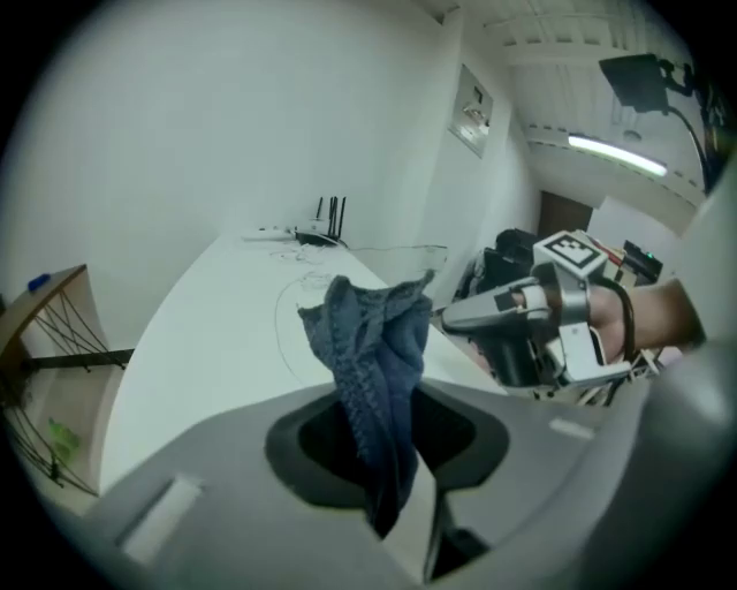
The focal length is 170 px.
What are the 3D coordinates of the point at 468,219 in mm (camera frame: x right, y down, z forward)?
(713, -567, 1182)

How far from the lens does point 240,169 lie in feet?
1.792

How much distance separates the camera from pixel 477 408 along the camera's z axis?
6.1 cm

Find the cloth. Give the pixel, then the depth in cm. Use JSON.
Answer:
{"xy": [372, 346], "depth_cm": 8.4}

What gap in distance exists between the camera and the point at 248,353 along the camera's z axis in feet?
0.738

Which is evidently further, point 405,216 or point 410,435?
point 405,216

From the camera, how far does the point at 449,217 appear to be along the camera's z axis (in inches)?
42.00

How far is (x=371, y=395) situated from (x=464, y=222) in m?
1.421

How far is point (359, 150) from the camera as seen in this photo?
0.767 metres

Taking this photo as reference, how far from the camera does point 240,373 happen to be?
0.632 ft

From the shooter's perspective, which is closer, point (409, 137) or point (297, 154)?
point (297, 154)

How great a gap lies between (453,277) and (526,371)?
55.40 inches

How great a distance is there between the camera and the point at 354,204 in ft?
3.007

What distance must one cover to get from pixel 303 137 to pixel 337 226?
1.541 ft

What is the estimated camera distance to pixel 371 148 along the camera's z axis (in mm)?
784

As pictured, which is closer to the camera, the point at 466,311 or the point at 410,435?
the point at 410,435

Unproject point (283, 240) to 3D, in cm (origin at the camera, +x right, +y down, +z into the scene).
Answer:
(-39.9, -23.2, 69.1)

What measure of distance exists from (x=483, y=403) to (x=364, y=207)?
3.468 feet
